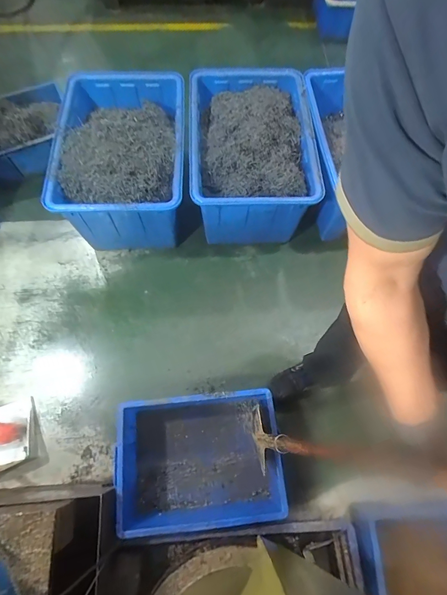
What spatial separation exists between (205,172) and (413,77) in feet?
3.627

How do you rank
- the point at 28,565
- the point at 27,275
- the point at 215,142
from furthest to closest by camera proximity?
the point at 27,275 > the point at 215,142 > the point at 28,565

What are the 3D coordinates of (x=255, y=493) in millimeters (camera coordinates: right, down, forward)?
(104, 635, 1061)

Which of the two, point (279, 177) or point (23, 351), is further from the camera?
point (23, 351)

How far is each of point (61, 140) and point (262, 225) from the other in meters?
0.769

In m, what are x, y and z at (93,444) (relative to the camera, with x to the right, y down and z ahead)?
(-0.442, 0.500, 1.118)

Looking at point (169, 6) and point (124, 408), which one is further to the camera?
point (169, 6)

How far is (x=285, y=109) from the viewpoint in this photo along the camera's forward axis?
1283 millimetres

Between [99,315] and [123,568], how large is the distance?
0.804 metres

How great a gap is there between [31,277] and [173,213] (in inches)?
26.82

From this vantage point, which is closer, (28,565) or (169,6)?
(28,565)

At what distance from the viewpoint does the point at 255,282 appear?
1.384m

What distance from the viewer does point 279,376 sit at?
3.905 ft

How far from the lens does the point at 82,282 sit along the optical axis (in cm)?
134.4

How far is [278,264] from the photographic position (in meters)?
1.414

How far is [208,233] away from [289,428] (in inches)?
30.66

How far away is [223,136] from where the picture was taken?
1210mm

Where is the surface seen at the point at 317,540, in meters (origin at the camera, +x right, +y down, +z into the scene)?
(0.279, 0.722, 0.974)

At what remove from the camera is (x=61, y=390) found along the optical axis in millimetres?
1200

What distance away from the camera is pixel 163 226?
1.201 meters

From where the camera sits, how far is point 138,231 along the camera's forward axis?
1219mm

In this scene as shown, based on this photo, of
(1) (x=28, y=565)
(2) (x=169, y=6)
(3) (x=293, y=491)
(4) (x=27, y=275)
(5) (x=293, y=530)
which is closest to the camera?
(1) (x=28, y=565)

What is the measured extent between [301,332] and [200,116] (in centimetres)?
91.5
